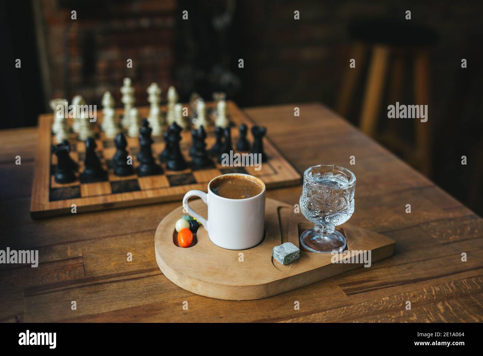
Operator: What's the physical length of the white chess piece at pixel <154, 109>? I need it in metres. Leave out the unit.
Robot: 0.080
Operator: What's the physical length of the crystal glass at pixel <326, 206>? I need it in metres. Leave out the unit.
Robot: 0.093
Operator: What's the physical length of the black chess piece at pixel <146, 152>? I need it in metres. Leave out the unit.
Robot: 0.073
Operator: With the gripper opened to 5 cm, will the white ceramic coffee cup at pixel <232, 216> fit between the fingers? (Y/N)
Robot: N.
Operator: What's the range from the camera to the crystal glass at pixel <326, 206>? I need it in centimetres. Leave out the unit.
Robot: 73.6
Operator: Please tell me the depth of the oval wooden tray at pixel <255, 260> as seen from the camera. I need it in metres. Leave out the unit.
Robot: 0.718
